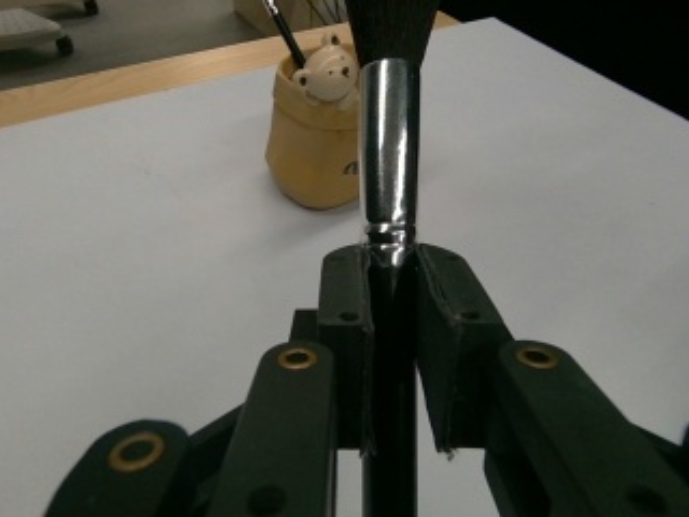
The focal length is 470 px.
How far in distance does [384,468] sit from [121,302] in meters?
0.200

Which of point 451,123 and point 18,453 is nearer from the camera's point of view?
point 18,453

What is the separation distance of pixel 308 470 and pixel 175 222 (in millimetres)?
258

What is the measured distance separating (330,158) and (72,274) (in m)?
0.157

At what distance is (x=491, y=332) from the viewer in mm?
74

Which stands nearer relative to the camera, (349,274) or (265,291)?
(349,274)

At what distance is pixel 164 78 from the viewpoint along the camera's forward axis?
0.430m

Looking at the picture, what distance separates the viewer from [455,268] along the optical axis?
8.9 centimetres

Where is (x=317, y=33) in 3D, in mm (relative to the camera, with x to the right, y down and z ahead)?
(-31, -258, 530)

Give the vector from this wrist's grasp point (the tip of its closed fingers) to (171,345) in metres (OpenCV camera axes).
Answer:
(-0.095, 0.037, 0.116)

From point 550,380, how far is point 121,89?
44.6 centimetres

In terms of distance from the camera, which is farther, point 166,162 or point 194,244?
point 166,162

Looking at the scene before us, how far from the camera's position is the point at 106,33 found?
1.709m

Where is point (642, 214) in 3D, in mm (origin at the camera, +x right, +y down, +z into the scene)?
(213, -32, 332)

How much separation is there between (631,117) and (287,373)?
0.477 meters

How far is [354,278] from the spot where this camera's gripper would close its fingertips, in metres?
0.028

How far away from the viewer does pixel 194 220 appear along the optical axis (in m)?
0.287

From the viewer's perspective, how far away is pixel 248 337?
235 millimetres

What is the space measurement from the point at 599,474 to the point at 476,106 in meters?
0.408

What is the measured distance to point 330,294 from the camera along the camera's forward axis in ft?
0.272

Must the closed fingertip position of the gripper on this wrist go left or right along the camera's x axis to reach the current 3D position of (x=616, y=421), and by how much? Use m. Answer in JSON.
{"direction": "right", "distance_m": 0.024}

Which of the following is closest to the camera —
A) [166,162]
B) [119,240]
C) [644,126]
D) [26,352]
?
[26,352]

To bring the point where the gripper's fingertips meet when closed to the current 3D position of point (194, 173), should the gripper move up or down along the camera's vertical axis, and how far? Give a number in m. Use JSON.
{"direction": "up", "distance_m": 0.064}

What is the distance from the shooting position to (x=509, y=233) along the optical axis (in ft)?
1.002

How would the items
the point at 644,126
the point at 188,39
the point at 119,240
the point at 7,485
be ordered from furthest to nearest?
the point at 188,39 > the point at 644,126 > the point at 119,240 > the point at 7,485

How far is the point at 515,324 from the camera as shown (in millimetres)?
257

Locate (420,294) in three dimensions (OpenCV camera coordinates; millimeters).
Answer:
(14, 7, 88)
